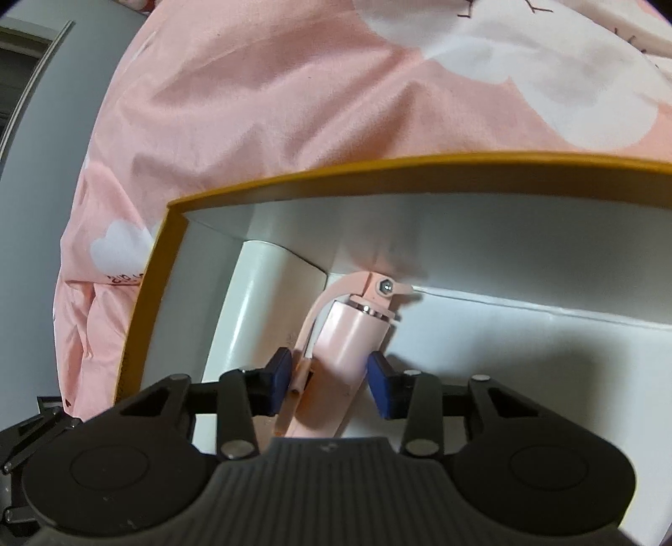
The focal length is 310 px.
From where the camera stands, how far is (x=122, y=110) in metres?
0.19

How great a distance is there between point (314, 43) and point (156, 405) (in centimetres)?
16.0

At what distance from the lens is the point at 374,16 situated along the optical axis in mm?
103

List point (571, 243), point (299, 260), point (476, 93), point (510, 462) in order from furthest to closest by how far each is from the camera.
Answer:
1. point (299, 260)
2. point (476, 93)
3. point (571, 243)
4. point (510, 462)

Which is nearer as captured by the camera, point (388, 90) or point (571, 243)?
point (571, 243)

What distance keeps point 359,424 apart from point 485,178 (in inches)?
5.26

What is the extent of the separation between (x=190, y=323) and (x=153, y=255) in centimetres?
4.4

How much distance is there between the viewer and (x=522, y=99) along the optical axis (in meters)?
0.10

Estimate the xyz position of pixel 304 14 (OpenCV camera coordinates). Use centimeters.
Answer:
(-1.4, -12.8, 10.8)

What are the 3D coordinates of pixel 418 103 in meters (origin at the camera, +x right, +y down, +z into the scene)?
(0.038, -0.080, 0.119)

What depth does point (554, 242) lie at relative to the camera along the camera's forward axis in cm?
7.3

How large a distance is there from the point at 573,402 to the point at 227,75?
242mm

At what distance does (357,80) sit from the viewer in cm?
12.7

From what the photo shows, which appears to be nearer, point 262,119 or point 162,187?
point 262,119

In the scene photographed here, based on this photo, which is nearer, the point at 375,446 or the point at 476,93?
the point at 375,446

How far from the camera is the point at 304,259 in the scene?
0.566 ft

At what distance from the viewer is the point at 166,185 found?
17.1 cm

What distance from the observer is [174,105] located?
0.515 ft

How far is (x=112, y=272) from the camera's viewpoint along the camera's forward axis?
0.23 m

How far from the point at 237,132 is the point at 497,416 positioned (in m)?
0.17

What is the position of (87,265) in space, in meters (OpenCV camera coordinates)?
(-0.235, -0.017, 0.233)

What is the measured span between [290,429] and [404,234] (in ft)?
0.34

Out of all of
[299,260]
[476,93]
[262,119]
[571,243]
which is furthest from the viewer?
[299,260]
